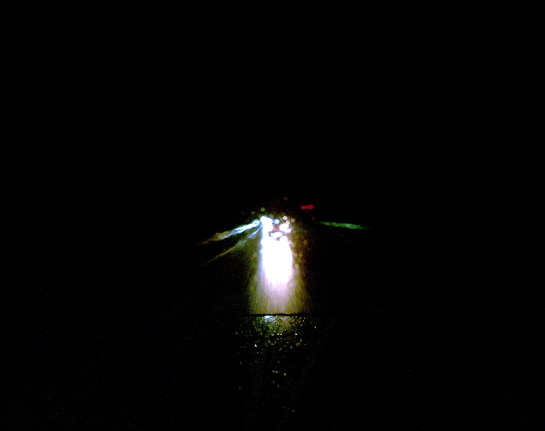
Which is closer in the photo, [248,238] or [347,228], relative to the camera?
[248,238]

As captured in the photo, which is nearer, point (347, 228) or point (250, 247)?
point (250, 247)

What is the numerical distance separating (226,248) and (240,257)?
8.93ft

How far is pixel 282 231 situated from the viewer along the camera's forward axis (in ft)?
58.2

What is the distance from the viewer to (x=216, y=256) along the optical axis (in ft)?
27.4

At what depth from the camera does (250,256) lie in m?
8.48

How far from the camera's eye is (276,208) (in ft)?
58.1

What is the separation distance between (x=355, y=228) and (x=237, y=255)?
1095cm

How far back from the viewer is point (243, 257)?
8.28 metres

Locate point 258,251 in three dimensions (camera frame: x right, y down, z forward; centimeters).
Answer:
(-73, 169, 948)

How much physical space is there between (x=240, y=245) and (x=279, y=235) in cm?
672

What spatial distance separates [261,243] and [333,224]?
11.7 meters

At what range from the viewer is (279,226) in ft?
58.3

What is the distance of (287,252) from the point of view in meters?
8.98

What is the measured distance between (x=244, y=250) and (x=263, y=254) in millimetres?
1781

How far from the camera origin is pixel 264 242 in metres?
12.7

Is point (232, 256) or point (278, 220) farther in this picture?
point (278, 220)

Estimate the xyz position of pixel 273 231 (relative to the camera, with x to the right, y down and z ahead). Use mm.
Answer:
(-47, 1227, 16692)

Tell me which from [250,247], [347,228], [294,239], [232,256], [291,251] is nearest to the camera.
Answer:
[232,256]

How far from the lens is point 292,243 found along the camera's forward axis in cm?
1203

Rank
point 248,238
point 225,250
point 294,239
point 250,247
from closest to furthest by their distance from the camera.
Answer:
1. point 225,250
2. point 250,247
3. point 294,239
4. point 248,238

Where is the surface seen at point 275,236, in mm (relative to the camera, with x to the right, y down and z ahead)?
(200, 1604, 16751)

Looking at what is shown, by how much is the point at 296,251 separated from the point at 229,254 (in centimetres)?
317
